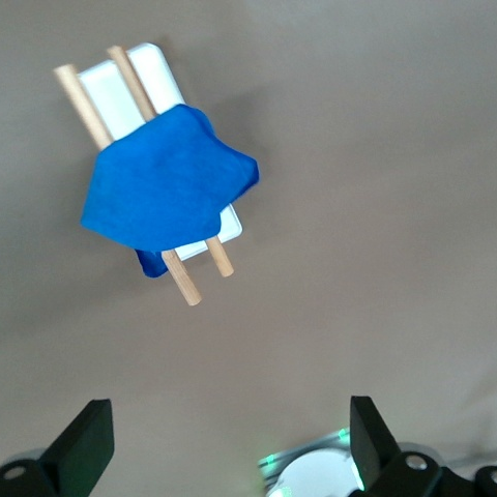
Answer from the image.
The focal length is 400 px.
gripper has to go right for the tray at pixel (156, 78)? no
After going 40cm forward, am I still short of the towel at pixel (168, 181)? no
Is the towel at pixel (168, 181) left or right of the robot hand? left
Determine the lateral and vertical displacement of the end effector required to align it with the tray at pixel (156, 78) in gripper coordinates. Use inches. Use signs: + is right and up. -4.0, 8.9
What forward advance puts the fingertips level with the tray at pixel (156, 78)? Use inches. 11.4
